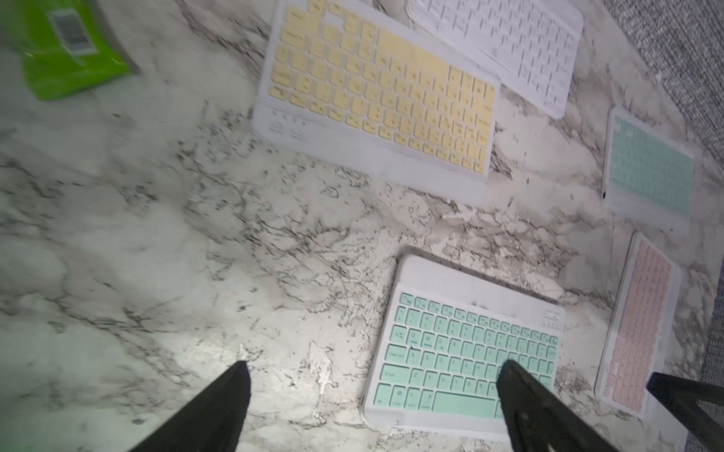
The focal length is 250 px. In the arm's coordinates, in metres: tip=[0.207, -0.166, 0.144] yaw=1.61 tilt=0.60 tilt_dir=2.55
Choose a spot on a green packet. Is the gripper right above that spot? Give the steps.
Green packet: at (69, 58)
Spot straight below the gripper: (311, 291)
Error right in the image ≈ -0.152 m
Error up in the image ≈ 0.153 m
Image right, in the arm's axes = (cos(yaw), sin(yaw)) = (cos(1.61), sin(1.61)) = (-0.039, 0.999)
Image up, in the arm's axes = (-sin(yaw), cos(yaw)) = (-0.999, -0.039)
Move = error right × image right + error up × image up = -0.152 × (-0.039, 0.999) + 0.153 × (-0.999, -0.039) = (-0.147, -0.158) m
Goal = tip + move = (0.207, -0.166) + (-0.147, -0.158) = (0.060, -0.324) m
Distance to move = √((-0.147)² + (-0.158)²) = 0.216 m
Lined up (within 0.02 m)? 0.216 ≥ 0.02, so no
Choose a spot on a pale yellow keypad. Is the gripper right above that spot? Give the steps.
Pale yellow keypad: at (348, 71)
Spot straight below the gripper: (311, 291)
Error right in the image ≈ 0.034 m
Error up in the image ≈ 0.190 m
Image right, in the arm's axes = (cos(yaw), sin(yaw)) = (cos(1.61), sin(1.61)) = (-0.039, 0.999)
Image up, in the arm's axes = (-sin(yaw), cos(yaw)) = (-0.999, -0.039)
Move = error right × image right + error up × image up = 0.034 × (-0.039, 0.999) + 0.190 × (-0.999, -0.039) = (-0.191, 0.027) m
Goal = tip + move = (0.207, -0.166) + (-0.191, 0.027) = (0.016, -0.139) m
Distance to move = √((-0.191)² + 0.027²) = 0.193 m
Lined up (within 0.02 m)? 0.193 ≥ 0.02, so no
